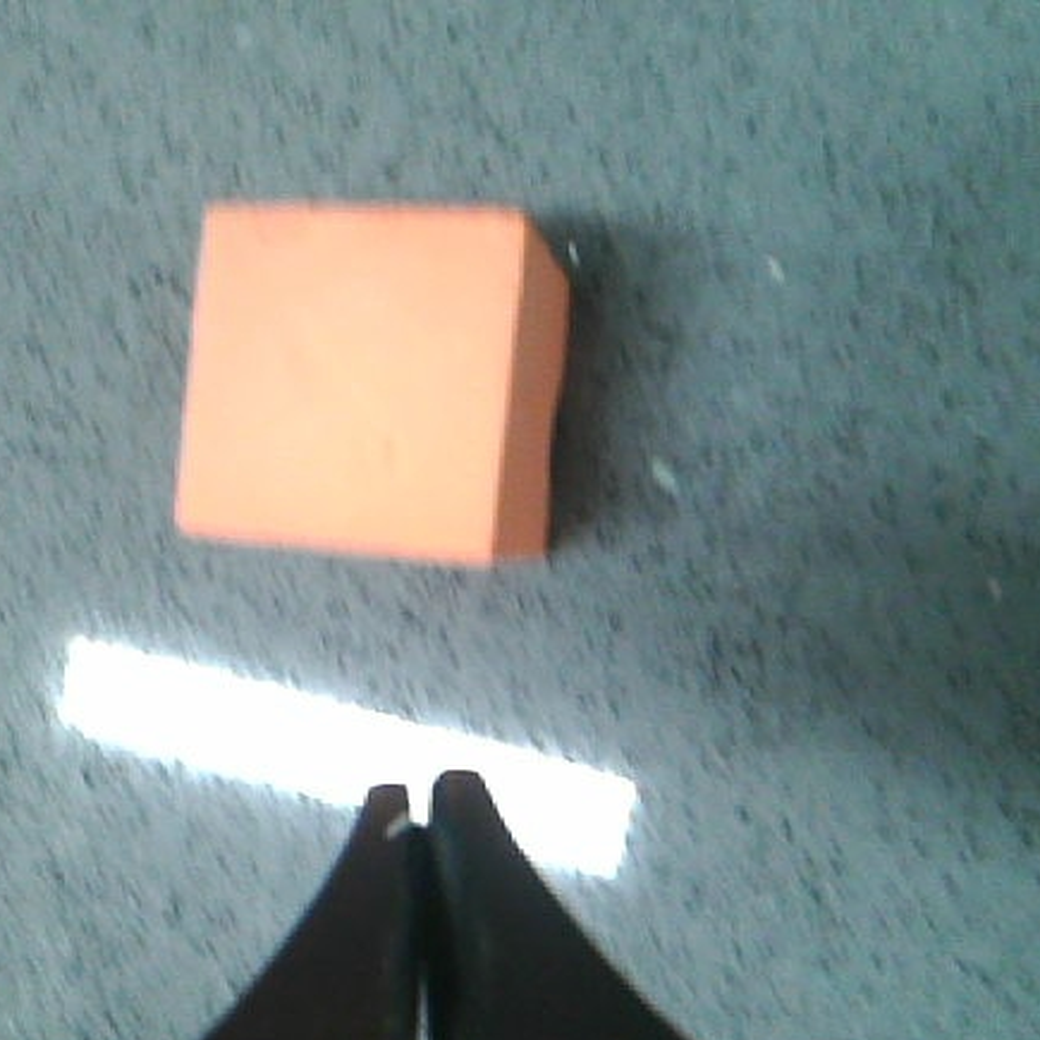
grip width for the orange cube near (x=376, y=345) = 7.4 cm
the orange cube near (x=376, y=345) range from camera = 20.5 cm
